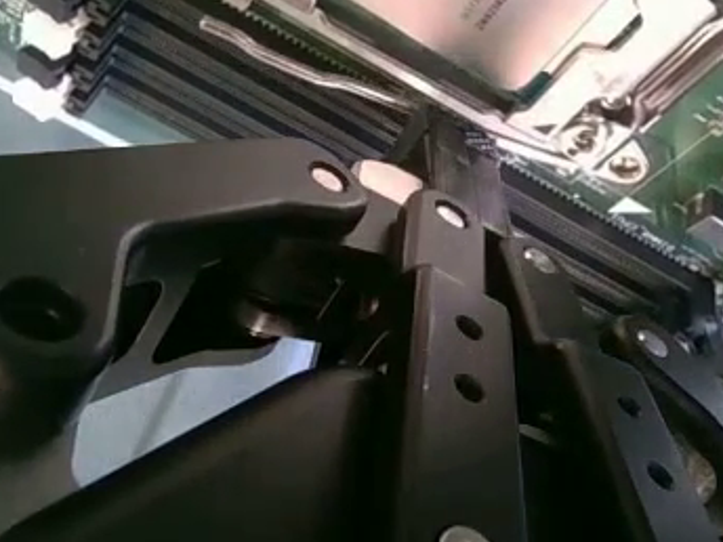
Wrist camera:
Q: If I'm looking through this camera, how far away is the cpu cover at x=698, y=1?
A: 11.9 centimetres.
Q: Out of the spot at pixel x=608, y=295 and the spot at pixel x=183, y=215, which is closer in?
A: The spot at pixel x=183, y=215.
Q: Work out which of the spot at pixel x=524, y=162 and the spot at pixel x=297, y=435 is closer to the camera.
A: The spot at pixel x=297, y=435.
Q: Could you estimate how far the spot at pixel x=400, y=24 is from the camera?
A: 13.8 centimetres.
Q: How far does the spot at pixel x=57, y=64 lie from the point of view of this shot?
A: 15.9 centimetres.
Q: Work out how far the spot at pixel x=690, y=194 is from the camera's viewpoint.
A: 15.9 centimetres.
